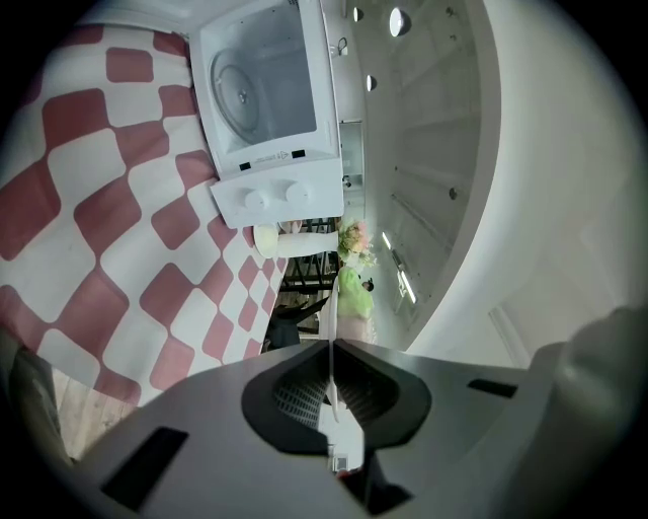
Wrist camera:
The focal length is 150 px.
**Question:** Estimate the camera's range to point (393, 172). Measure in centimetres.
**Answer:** 432.8 cm

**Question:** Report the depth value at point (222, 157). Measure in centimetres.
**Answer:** 21.9 cm

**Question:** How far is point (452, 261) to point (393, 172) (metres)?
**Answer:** 4.272 m

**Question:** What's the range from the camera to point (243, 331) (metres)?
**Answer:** 0.326 m

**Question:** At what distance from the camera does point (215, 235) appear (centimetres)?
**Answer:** 26.3 cm

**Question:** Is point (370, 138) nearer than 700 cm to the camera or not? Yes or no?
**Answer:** Yes

